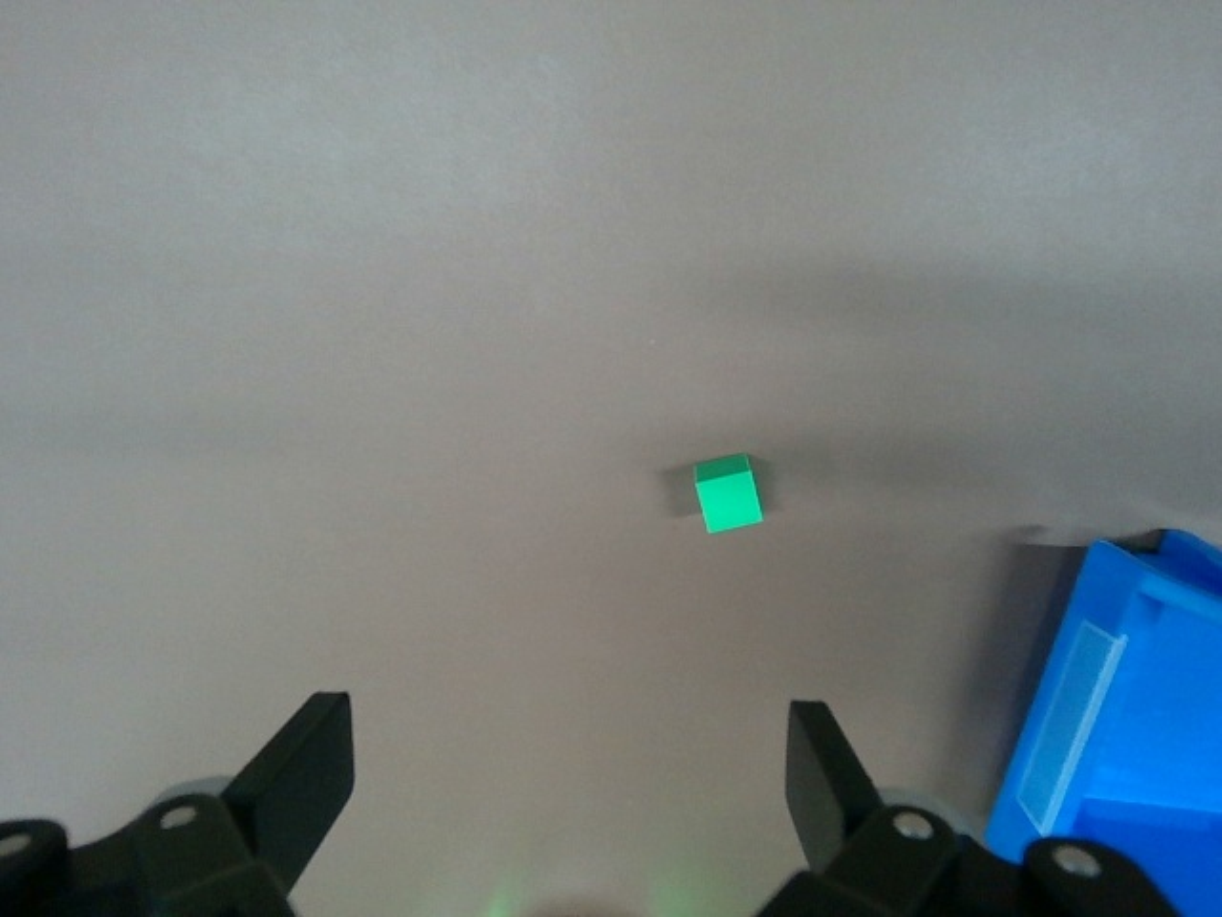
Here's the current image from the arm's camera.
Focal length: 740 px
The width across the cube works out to 3.7 cm.
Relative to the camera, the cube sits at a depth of 44.8 cm.
